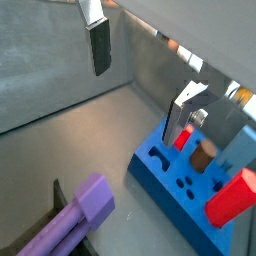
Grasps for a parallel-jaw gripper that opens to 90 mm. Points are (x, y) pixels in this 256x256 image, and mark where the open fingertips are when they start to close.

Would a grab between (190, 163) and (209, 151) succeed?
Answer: Yes

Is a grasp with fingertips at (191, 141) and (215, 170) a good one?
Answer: Yes

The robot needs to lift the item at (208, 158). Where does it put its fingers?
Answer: [[191, 146], [211, 170]]

